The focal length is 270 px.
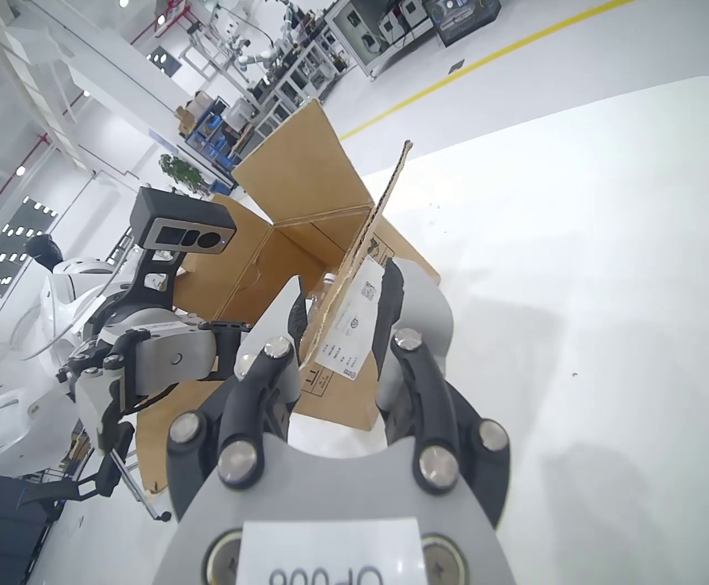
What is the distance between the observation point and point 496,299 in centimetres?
31.0

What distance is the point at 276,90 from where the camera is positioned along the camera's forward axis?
441.8 centimetres

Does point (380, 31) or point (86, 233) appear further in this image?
point (86, 233)

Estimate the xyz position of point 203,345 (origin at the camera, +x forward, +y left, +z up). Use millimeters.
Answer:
(200, 108, -46)

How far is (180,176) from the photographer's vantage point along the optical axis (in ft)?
19.36

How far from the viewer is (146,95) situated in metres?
4.78

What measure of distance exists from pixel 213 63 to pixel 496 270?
6.45m

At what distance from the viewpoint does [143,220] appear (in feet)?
0.55

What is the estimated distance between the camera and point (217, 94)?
211.10 inches

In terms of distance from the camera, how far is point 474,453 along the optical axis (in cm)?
6.3

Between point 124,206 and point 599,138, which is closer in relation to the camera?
point 599,138

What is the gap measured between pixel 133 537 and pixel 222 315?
262.2 centimetres

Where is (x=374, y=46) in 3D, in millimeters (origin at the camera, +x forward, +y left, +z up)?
(2895, -337, 2736)

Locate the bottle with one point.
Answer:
(327, 281)

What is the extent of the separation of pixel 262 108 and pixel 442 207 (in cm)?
564.9

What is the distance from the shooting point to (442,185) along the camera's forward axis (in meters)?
0.48

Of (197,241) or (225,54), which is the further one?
(225,54)

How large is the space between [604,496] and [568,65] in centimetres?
186.5
